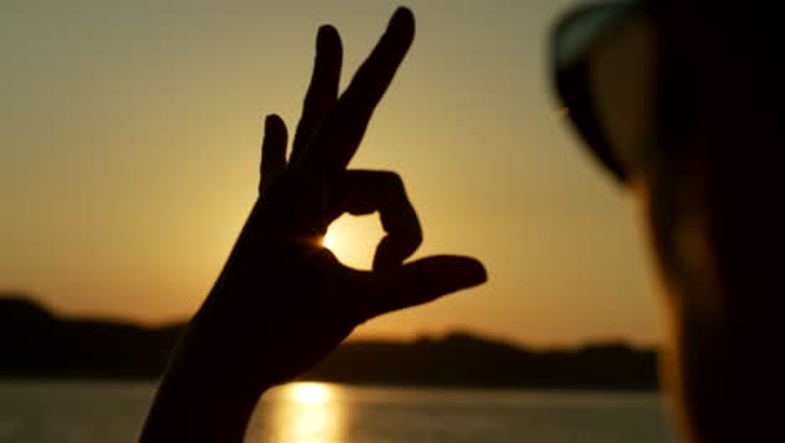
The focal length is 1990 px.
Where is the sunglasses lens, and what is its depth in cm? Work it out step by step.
Pixel: (624, 89)
Endpoints: (624, 20), (628, 175)
Apparent size = √((628 - 624)² + (175 - 20)²) = 155 px
Physical size ≈ 4.6 cm
Distance = focal length · physical size / apparent size = 1990 · 4.6 / 155 = 59.1 cm
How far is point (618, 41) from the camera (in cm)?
58.5
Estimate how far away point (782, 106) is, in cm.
56.0
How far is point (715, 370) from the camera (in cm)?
57.0
